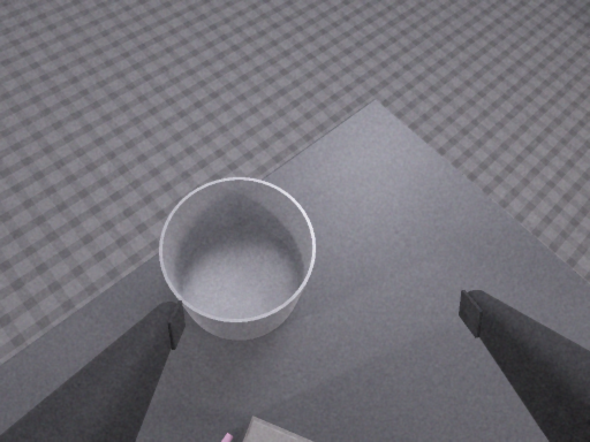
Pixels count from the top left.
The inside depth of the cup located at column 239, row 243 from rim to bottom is 6 cm.
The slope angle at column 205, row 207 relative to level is 90 deg.
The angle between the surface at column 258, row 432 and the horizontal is 1 deg.
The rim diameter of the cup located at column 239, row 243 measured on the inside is 7 cm.
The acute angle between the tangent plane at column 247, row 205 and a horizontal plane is 89 deg.
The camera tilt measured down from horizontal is 65 deg.
